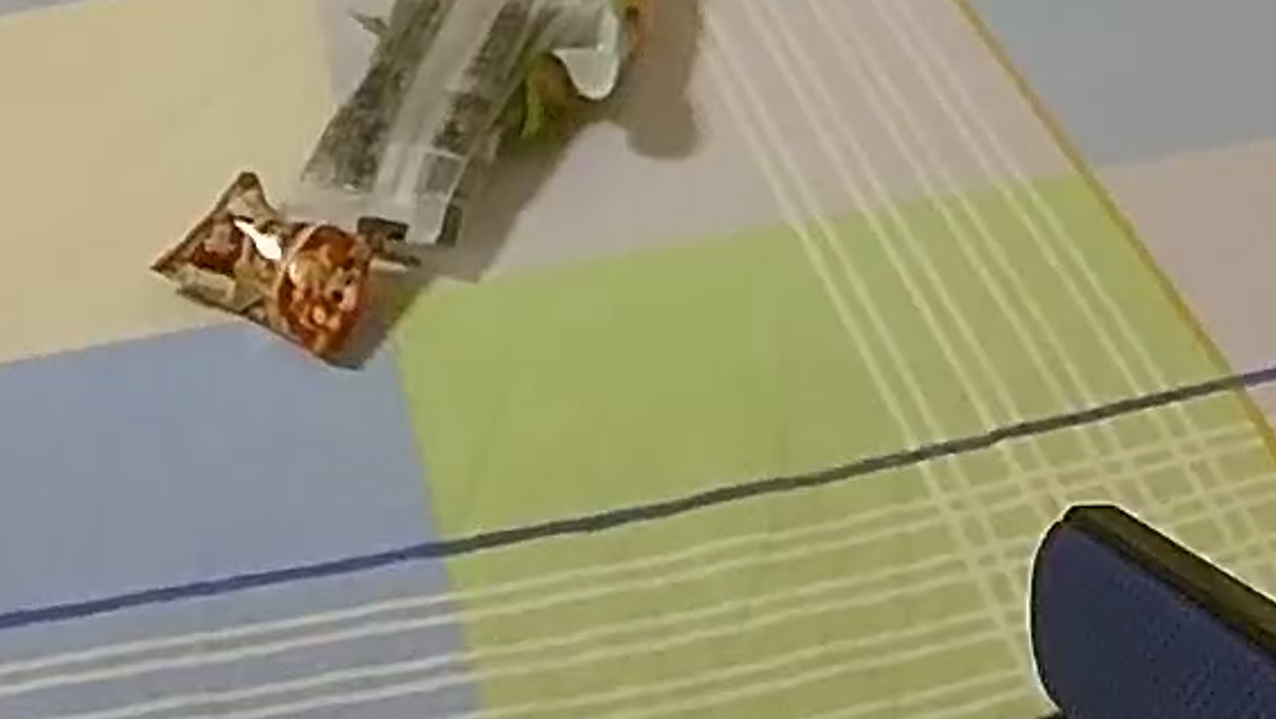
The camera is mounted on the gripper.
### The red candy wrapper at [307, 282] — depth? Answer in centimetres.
38.1

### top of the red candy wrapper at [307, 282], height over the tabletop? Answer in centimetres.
1.8

